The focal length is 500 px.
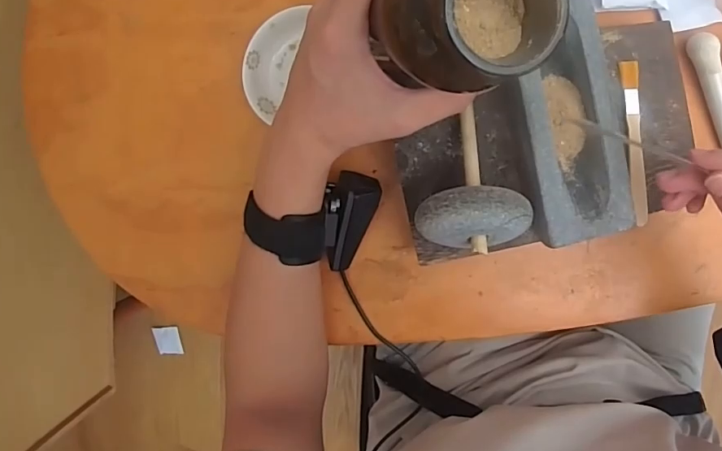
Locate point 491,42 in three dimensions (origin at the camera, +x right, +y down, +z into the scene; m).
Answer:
(0.054, -0.079, 0.199)

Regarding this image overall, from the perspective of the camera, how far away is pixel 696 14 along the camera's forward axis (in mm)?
326

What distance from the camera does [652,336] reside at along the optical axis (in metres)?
0.487

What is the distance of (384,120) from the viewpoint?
27.2 cm

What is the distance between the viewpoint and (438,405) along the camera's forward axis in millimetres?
440

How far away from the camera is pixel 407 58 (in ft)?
0.762

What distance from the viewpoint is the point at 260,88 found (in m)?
0.381

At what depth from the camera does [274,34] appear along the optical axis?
369 mm

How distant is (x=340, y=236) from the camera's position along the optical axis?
0.359 meters

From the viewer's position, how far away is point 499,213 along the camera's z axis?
281mm
